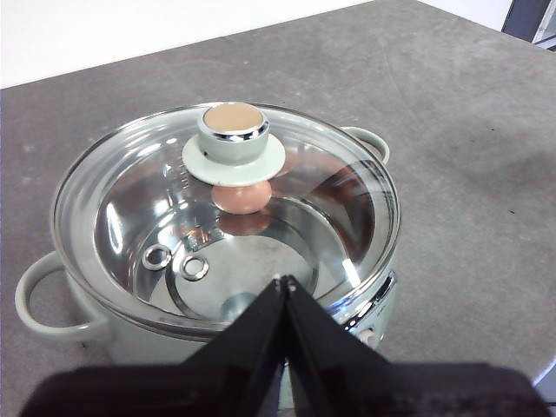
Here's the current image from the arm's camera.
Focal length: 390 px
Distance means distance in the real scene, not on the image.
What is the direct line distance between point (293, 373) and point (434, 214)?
417 millimeters
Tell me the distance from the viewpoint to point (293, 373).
106 millimeters
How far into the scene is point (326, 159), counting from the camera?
345 millimeters
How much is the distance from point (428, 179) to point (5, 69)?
680 millimeters
